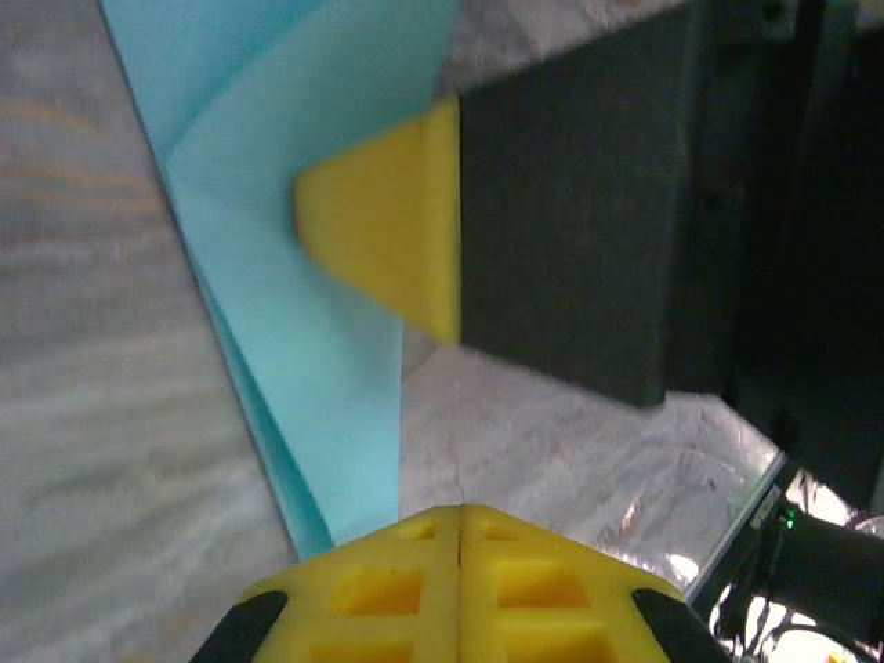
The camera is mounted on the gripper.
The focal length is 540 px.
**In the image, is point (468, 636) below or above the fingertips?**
Below.

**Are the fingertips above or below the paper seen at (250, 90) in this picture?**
Below.

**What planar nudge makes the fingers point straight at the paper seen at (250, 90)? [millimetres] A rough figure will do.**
Left 36 mm, up 69 mm.

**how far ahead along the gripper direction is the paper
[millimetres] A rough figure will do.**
34 mm.

